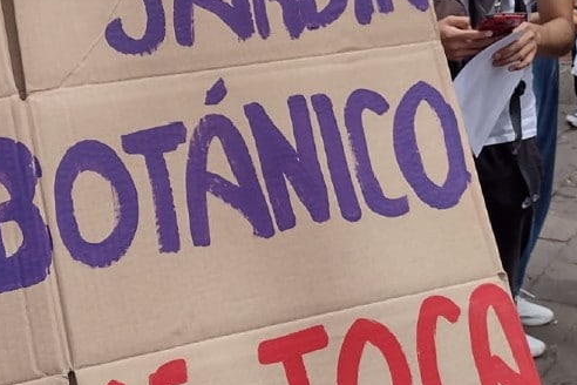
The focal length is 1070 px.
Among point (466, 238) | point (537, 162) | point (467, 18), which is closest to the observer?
point (466, 238)

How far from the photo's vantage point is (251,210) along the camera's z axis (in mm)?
1544

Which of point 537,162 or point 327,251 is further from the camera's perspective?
point 537,162

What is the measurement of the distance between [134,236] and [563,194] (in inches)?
188

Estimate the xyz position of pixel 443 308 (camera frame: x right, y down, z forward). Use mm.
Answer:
(225, 168, 1632)

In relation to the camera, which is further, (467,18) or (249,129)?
(467,18)

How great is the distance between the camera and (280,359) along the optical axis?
5.00 ft

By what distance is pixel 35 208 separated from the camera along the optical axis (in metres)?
1.40

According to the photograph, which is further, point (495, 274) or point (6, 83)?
point (495, 274)

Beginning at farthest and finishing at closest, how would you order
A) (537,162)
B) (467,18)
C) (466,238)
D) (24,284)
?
(537,162)
(467,18)
(466,238)
(24,284)

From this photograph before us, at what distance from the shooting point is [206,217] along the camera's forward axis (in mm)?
1516

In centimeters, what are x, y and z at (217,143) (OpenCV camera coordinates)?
(-10, -7, 154)

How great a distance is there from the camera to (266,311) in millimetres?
1526

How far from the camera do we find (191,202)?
1508mm

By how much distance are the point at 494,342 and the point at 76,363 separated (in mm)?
631

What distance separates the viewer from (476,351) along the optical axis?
1.64m

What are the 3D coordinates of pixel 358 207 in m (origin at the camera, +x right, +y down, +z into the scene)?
(0.10, 0.02, 1.61)

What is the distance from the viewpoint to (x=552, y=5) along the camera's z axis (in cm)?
307

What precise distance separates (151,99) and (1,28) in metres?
0.23

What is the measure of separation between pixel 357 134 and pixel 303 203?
0.14m

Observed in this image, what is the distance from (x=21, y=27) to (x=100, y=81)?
0.43ft

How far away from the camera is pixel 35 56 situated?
144 cm

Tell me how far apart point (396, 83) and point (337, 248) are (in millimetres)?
281
